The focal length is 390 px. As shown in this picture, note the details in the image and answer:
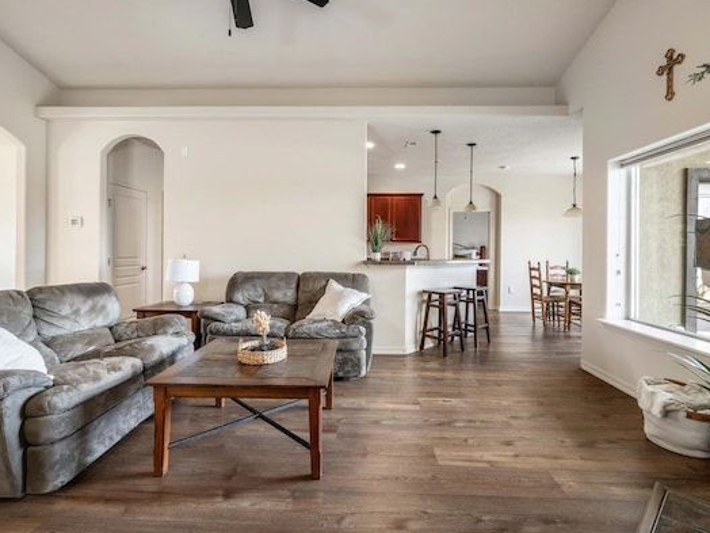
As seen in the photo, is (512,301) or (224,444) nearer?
(224,444)

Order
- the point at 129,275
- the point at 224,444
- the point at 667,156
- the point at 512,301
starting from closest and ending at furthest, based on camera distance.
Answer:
the point at 224,444
the point at 667,156
the point at 129,275
the point at 512,301

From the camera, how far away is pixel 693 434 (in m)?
2.27

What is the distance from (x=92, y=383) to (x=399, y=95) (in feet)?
13.8

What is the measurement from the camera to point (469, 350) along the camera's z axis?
4.79 m

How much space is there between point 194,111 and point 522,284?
654cm

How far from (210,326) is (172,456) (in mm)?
1581

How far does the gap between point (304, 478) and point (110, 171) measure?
16.4ft

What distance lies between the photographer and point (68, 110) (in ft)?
15.3

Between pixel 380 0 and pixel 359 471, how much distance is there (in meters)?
3.65

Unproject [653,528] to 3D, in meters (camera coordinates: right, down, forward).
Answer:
(1.18, 1.03, 1.56)

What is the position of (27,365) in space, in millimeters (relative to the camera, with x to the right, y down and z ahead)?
(-1778, 537, 2147)

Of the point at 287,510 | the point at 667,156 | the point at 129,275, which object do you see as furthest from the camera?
the point at 129,275

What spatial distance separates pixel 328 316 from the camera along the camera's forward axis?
3.96m

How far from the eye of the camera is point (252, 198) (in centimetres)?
474

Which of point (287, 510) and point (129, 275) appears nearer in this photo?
point (287, 510)

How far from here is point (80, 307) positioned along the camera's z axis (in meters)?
3.06

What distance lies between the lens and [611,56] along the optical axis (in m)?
3.48

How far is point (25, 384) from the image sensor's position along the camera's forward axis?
1850 mm

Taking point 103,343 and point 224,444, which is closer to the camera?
point 224,444

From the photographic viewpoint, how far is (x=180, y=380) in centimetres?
208

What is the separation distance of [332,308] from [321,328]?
14.8 inches

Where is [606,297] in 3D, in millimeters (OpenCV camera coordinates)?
(2330, 288, 3633)
